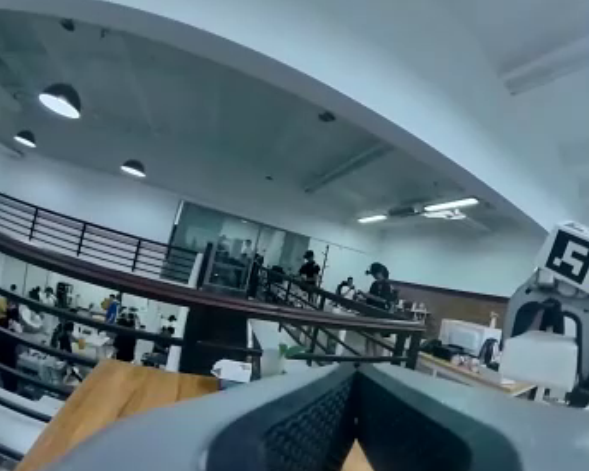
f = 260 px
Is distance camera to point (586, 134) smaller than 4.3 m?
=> Yes
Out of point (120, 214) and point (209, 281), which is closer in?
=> Point (120, 214)
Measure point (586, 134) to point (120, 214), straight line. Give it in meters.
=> 8.39 m
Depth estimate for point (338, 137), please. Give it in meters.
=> 4.33 m
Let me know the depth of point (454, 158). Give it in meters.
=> 1.56 m
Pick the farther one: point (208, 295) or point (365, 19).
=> Point (365, 19)
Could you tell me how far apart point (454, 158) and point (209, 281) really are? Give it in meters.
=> 6.17 m
